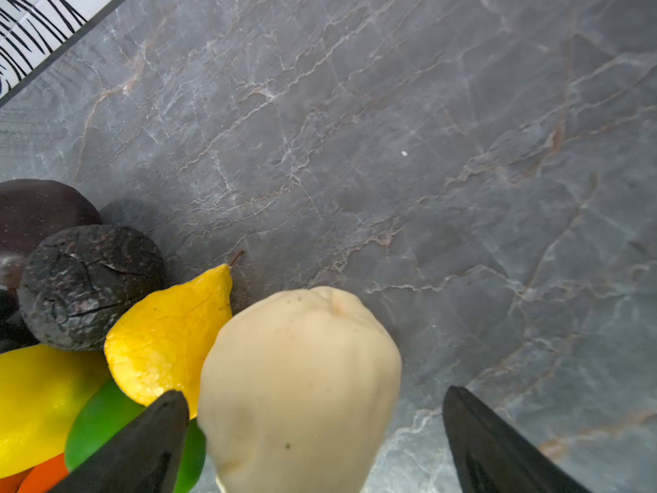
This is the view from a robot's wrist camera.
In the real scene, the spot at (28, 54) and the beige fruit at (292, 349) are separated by 0.39m, point to point.
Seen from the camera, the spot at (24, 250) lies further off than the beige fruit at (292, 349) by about 0.06m.
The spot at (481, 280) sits 0.11m from the camera.
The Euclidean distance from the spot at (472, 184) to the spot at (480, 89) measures 0.04m.
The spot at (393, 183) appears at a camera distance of 0.12m.
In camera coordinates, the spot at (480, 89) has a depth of 0.11m.
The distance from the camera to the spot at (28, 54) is 0.25m.
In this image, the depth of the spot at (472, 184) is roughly 0.11m.
